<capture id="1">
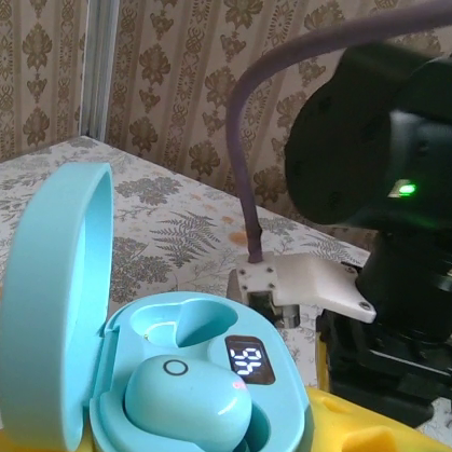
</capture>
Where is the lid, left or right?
left
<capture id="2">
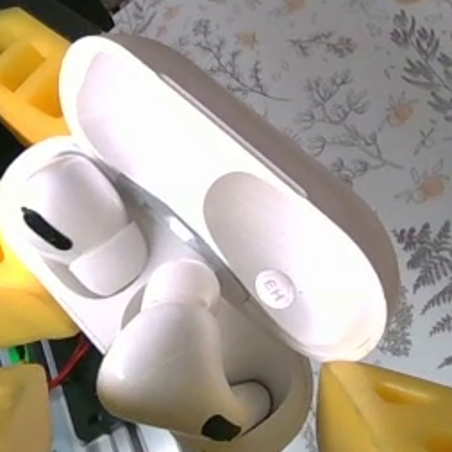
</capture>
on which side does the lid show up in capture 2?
right
